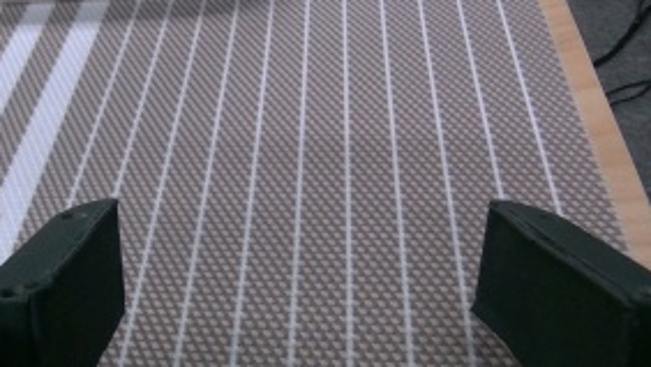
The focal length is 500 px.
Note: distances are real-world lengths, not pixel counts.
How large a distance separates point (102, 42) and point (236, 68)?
2.07 inches

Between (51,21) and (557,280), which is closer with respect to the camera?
(557,280)

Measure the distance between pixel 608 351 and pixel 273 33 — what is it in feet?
0.45

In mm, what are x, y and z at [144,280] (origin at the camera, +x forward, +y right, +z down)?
(120, -45, 24)

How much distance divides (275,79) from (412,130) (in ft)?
0.15

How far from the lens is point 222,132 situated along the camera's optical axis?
14.7 cm

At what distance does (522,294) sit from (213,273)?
2.75 inches

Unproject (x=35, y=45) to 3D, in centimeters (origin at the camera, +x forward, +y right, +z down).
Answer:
(17.2, -10.6, -5.1)

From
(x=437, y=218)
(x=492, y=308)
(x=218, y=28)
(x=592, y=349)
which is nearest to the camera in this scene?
(x=592, y=349)

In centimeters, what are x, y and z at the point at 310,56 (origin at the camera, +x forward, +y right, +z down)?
(16.5, -0.5, -4.1)

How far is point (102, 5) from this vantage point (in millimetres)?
184

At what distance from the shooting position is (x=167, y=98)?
6.12 inches

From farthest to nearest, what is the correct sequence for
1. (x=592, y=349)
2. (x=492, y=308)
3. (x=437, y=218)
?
(x=437, y=218) > (x=492, y=308) > (x=592, y=349)

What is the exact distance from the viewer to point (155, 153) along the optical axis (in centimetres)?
14.3

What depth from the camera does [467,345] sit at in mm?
112

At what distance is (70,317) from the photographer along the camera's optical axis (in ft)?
0.23

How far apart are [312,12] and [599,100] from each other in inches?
3.64

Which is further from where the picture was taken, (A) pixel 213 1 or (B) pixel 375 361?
(A) pixel 213 1

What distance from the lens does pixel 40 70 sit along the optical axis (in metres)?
0.16

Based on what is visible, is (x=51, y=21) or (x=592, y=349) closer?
(x=592, y=349)

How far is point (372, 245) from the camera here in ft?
0.41

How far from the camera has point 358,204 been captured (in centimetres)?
13.3

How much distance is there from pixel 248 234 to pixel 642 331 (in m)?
0.09
